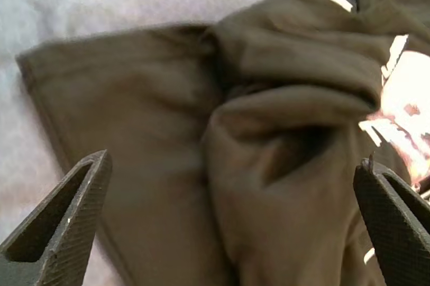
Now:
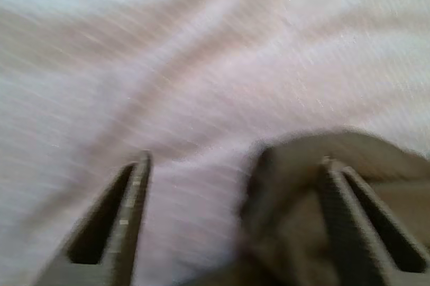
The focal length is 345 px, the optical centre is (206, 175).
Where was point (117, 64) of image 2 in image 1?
out of view
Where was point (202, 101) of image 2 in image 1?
out of view
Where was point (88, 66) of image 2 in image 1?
out of view
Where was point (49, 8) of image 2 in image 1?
out of view
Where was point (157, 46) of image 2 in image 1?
out of view
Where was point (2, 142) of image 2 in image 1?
out of view
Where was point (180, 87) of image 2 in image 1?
out of view
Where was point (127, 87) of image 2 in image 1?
out of view
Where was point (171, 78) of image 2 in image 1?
out of view
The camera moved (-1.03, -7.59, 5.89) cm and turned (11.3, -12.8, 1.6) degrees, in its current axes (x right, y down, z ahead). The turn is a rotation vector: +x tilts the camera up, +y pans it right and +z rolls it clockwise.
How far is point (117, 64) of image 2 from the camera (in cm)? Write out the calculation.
Match in image 1: out of view, so can't triangulate
Depth by eye ≈ 17.8 cm
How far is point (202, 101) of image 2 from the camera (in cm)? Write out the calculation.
Match in image 1: out of view, so can't triangulate
Depth by eye ≈ 18.5 cm
